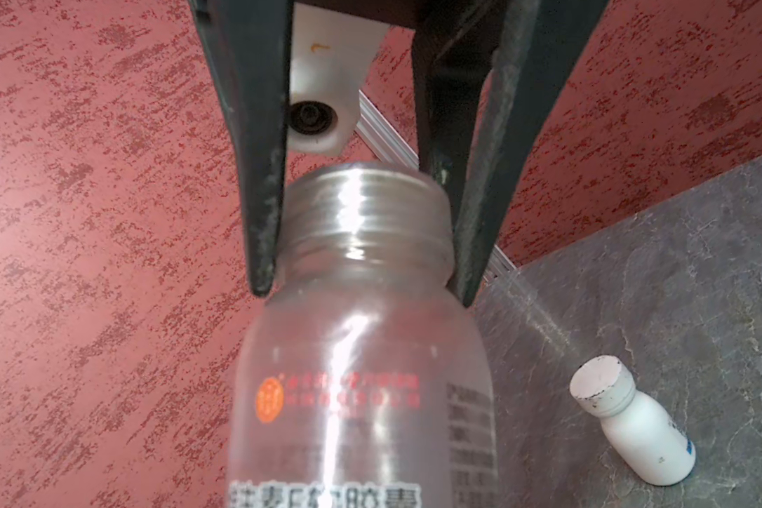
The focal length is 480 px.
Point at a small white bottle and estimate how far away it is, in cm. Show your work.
Location: (639, 429)
Edge pixels: (609, 443), (657, 401)
Apparent span = sqrt((657 - 609)^2 + (443 - 401)^2) = 64 px
Real span ≈ 3.4 cm
Depth = focal length * real span / apparent span = 480 * 3.4 / 64 = 25.5 cm
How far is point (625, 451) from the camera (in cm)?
27.4
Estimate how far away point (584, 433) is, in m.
0.356
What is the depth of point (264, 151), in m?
0.082
